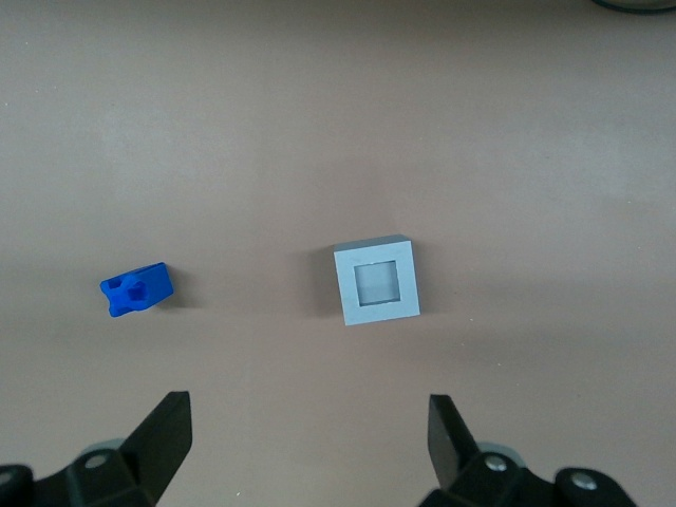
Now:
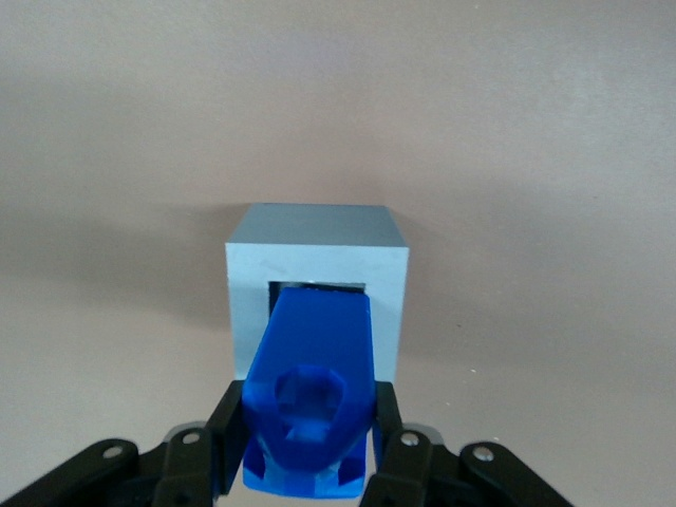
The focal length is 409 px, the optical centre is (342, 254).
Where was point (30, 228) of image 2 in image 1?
[231, 276]
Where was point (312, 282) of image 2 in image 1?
[372, 263]
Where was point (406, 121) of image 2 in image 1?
[401, 192]
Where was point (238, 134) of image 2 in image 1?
[324, 213]
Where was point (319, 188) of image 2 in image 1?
[366, 231]
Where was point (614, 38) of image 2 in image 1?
[488, 137]
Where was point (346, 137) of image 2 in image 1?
[375, 204]
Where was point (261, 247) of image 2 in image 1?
[348, 251]
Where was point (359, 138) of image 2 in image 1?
[381, 204]
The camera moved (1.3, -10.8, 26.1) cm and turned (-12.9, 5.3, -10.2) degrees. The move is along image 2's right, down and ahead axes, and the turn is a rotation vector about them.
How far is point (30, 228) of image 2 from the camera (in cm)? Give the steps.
In image 1: (231, 276)
Lens distortion: small
With the camera's turn undone = (231, 276) rotated by (12.9, -5.3, 10.2) degrees = (193, 158)
Parallax in x = 193 - 30 = 163 px
Pixels from centre = 193 - 342 = -149 px
Depth = (focal length * move right - pixels from centre * move ahead) / parallax = (409 * 1.3 - (-149) * 26.1) / 163 = (531.7 - (-3888.9)) / 163 = 4420.6 / 163 = 27.1 cm
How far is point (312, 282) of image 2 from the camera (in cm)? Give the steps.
In image 1: (372, 263)
Lens distortion: small
With the camera's turn undone = (372, 263) rotated by (12.9, -5.3, 10.2) degrees = (341, 172)
Parallax in y = 172 - 282 = -110 px
Pixels from centre = 172 - 254 = -82 px
Depth = (focal length * move down - pixels from centre * move ahead) / parallax = (409 * (-10.8) - (-82) * 26.1) / (-110) = (-4417.2 - (-2140.2)) / (-110) = -2277 / (-110) = 20.7 cm
